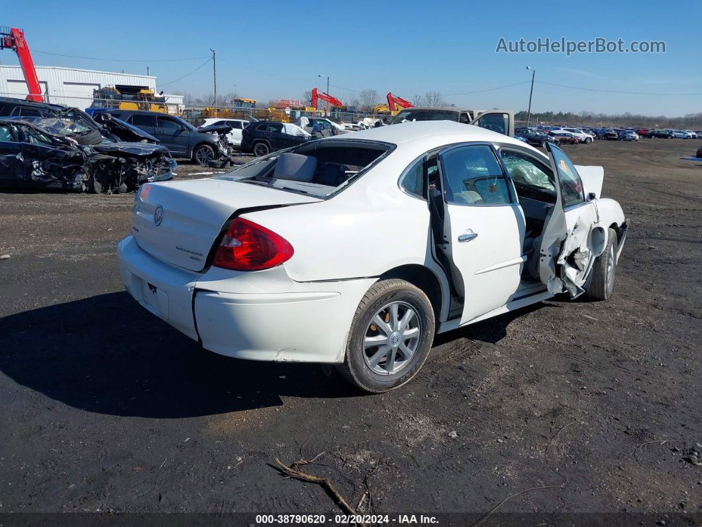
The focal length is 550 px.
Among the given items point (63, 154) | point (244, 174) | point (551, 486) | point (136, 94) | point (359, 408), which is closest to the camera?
point (551, 486)

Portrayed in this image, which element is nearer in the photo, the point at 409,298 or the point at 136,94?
the point at 409,298

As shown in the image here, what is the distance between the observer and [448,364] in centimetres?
411

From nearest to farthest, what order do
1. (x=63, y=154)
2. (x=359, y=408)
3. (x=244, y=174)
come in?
1. (x=359, y=408)
2. (x=244, y=174)
3. (x=63, y=154)

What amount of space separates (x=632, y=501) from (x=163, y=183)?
11.0 ft

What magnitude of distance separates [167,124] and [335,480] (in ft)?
56.3

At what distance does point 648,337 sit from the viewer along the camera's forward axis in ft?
15.7

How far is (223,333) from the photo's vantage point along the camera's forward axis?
2.97m

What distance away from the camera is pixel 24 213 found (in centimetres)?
915

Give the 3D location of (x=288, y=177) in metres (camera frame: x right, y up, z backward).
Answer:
(-0.46, 0.64, -4.10)

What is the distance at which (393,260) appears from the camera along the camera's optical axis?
3381 mm

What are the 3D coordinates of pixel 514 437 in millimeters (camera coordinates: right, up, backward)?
(949, -1013, -3209)

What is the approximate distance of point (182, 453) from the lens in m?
2.92

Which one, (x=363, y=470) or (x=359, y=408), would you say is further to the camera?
(x=359, y=408)

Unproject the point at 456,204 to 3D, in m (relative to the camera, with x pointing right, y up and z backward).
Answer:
(0.72, 0.40, -3.79)

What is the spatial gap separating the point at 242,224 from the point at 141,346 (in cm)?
170

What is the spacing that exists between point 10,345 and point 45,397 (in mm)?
935

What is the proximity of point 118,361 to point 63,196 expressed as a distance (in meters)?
8.56

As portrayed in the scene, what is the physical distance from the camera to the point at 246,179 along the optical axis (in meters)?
4.26

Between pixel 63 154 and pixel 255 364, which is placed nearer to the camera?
pixel 255 364

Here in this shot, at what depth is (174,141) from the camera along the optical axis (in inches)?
699

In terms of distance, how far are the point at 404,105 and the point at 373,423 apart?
39.5 meters

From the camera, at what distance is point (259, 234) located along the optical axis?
2.98 metres
